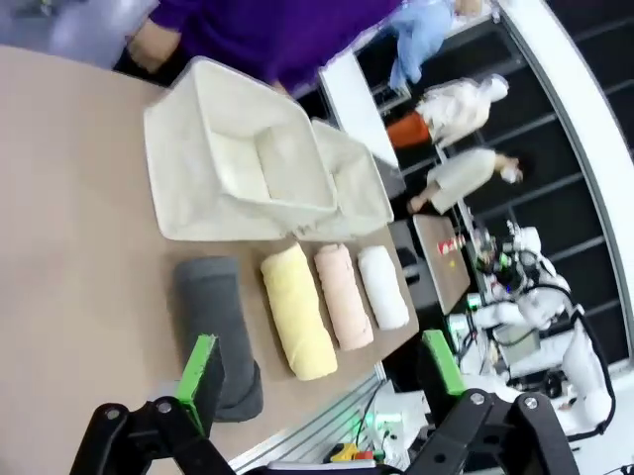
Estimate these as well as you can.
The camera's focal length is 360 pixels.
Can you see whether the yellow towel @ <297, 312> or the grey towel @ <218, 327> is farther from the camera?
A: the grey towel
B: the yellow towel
B
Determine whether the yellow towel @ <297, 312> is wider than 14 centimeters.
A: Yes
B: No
B
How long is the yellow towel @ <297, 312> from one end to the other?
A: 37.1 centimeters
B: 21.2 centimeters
B
